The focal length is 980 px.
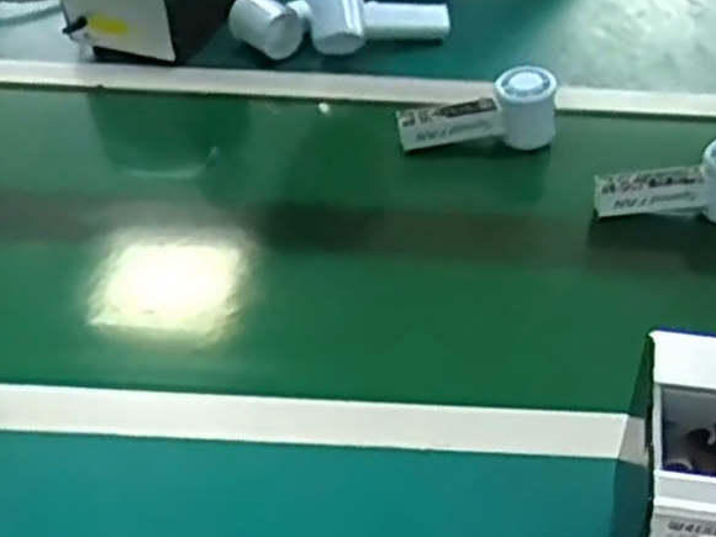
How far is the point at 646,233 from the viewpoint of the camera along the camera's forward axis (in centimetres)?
85.3

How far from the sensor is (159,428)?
2.282ft

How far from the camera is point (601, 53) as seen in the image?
1.05 m

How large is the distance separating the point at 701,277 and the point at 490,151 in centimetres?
23.3

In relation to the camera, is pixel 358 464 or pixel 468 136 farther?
pixel 468 136

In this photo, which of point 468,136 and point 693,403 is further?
point 468,136

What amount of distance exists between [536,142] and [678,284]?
0.20 metres

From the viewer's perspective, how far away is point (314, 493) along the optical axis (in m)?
0.65

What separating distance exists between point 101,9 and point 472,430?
2.024ft

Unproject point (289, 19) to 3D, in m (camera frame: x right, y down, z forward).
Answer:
(-0.068, -0.258, 1.050)

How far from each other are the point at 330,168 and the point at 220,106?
0.421ft

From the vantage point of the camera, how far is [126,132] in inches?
42.99

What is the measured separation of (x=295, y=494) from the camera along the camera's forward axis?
25.62 inches

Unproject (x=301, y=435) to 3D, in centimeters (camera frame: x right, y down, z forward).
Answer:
(-3.8, 11.7, 68.7)

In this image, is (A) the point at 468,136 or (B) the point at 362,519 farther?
(A) the point at 468,136

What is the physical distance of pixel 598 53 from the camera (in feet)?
3.44

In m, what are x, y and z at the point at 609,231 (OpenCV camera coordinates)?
(0.226, -0.033, 0.862)

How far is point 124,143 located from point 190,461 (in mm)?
521

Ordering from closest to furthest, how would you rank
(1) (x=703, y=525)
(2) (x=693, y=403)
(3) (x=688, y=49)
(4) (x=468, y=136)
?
(1) (x=703, y=525)
(2) (x=693, y=403)
(4) (x=468, y=136)
(3) (x=688, y=49)

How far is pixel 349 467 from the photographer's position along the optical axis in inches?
26.03

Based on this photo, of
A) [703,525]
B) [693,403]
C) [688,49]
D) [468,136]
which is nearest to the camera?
[703,525]

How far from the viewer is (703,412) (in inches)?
20.50

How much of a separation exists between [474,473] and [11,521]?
30.0cm
